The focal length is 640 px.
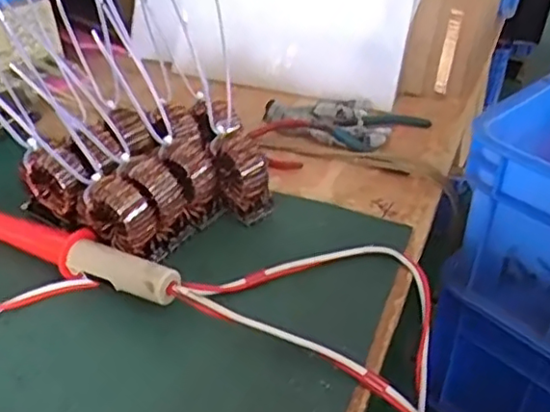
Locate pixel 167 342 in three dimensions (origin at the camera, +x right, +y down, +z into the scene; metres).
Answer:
(-0.083, 0.105, 0.498)

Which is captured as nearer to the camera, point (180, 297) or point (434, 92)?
point (180, 297)

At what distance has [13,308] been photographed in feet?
1.737

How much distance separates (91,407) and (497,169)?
378 millimetres

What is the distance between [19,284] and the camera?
551 millimetres

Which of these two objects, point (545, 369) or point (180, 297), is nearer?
point (180, 297)

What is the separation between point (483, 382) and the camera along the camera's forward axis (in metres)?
0.694

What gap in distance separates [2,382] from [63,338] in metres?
0.051

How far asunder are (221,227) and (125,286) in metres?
0.127

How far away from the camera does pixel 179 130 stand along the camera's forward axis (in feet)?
2.084

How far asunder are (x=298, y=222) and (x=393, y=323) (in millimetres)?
141

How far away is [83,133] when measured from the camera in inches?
21.80

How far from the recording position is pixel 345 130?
714 mm

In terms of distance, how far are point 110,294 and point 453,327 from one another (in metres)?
0.373

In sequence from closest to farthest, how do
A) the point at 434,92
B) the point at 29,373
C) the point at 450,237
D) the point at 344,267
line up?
the point at 29,373 < the point at 344,267 < the point at 450,237 < the point at 434,92

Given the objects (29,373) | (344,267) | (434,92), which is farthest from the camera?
(434,92)

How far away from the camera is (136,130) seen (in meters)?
0.620

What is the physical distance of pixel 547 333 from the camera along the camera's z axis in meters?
0.597

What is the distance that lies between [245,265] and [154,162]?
124 mm

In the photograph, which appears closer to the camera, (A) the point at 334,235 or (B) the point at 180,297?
(B) the point at 180,297

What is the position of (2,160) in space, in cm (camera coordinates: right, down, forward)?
(-27.7, -4.7, 66.3)

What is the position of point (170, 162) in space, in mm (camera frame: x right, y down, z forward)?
(-93, -39, 575)

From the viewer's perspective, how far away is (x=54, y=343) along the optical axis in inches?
19.65
